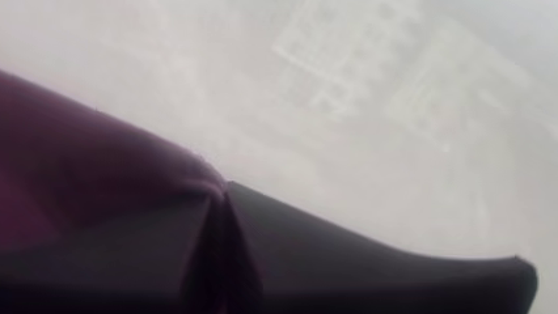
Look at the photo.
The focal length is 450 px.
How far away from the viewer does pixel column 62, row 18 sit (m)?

0.32

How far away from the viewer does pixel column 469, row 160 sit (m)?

0.37

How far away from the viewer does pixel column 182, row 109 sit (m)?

0.33

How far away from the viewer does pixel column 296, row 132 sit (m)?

0.36

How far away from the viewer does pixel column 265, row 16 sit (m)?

0.34

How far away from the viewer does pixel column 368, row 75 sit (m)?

0.35

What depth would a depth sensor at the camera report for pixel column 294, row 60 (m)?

0.35

